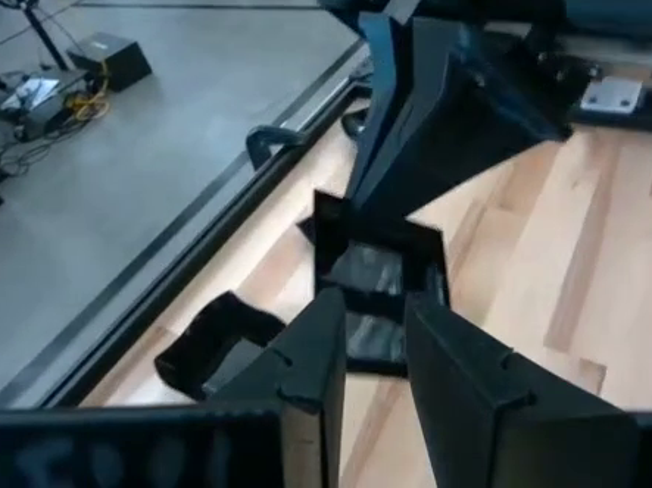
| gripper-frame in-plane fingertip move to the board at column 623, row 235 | right by 23.2 cm, down by 8.7 cm |
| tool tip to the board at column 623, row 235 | 37.3 cm |
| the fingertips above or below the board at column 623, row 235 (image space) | below |
